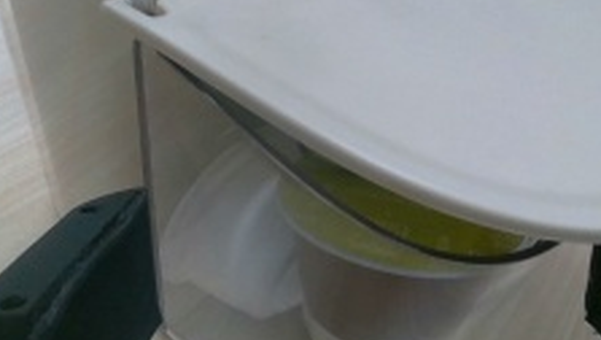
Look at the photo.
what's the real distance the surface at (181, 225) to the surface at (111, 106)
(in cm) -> 3.2
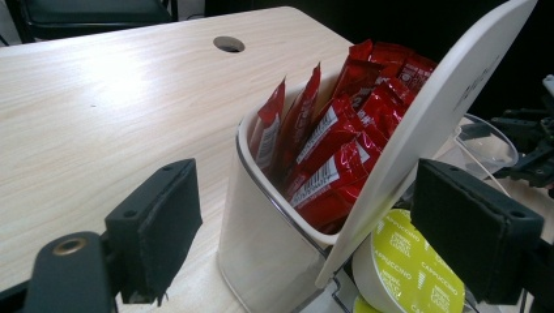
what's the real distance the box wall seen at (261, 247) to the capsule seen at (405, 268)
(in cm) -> 6.6
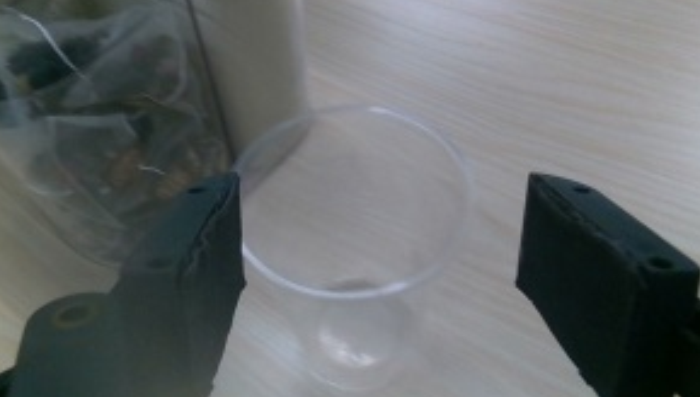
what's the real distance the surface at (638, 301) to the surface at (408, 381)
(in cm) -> 16.2
